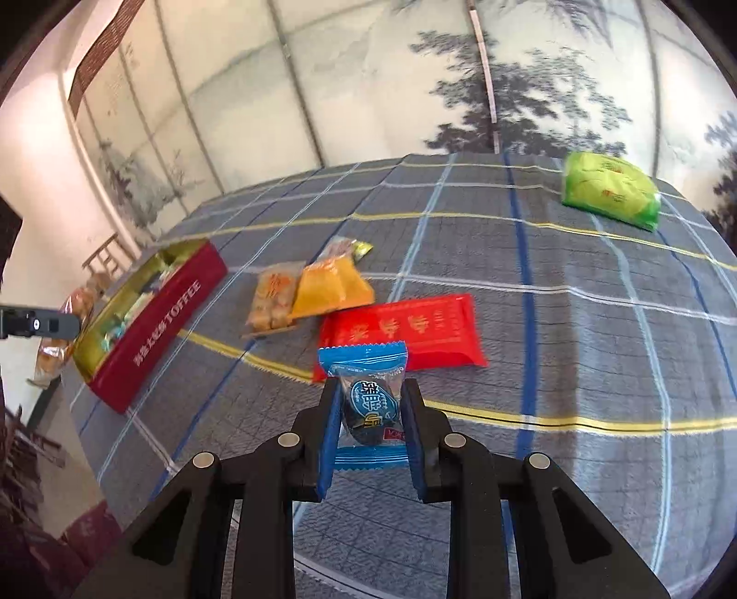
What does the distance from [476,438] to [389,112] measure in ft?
2.389

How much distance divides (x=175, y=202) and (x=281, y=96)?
1.004 m

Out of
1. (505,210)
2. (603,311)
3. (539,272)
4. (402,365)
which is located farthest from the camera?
(505,210)

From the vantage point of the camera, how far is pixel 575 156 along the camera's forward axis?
0.799 ft

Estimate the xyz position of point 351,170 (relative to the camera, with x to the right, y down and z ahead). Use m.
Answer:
(-0.036, -0.296, 0.538)

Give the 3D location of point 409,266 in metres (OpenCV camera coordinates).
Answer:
(0.036, -0.042, 0.251)

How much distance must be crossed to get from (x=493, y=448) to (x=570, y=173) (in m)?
0.314

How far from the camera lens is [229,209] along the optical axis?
0.581m

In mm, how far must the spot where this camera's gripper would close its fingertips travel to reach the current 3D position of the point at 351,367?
19

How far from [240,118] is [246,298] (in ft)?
2.674

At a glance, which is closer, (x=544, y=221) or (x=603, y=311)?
(x=603, y=311)

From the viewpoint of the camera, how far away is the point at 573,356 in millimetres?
144

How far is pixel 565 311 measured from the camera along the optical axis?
169 millimetres

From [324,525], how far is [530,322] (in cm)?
17.9

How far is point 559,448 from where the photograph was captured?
11.1cm

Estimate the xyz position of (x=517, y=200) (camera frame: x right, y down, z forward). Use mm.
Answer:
(186, -140, 300)

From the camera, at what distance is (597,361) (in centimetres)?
13.6

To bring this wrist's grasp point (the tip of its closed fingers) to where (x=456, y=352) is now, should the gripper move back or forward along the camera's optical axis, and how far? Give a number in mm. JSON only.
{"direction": "forward", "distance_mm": 30}

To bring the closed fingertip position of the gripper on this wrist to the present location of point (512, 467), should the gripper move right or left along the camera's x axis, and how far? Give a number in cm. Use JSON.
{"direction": "right", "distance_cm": 4.1}

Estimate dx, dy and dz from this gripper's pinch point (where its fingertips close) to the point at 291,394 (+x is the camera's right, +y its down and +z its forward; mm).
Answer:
(-53, 19, 52)

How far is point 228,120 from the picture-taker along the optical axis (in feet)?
2.358

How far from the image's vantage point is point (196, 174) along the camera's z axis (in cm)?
97.2

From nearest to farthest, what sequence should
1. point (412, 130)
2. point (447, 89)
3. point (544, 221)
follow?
point (544, 221) → point (447, 89) → point (412, 130)

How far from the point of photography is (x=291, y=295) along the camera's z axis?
0.233 m

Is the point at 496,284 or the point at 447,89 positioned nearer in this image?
the point at 496,284

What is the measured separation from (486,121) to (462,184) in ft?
1.091
